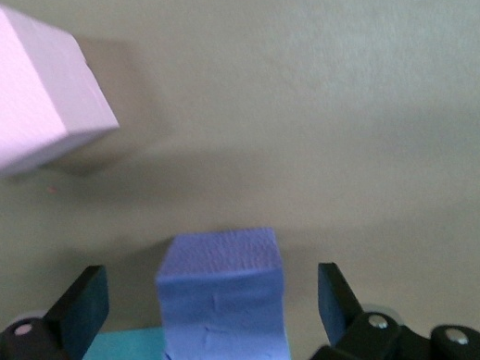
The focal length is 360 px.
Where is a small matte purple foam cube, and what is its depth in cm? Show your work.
Pixel: (220, 280)
Opposite edges: (161, 302), (283, 292)
Span in the image = √((283 − 161)² + (302 − 292)²) = 122 px
Real span ≈ 5.5 cm
Distance = focal length × real span / span in the image = 360 × 5.5 / 122 = 16.2 cm
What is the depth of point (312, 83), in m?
0.21
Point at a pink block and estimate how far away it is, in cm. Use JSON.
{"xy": [22, 101], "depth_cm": 15.1}
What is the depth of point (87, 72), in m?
0.21
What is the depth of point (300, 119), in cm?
21.3
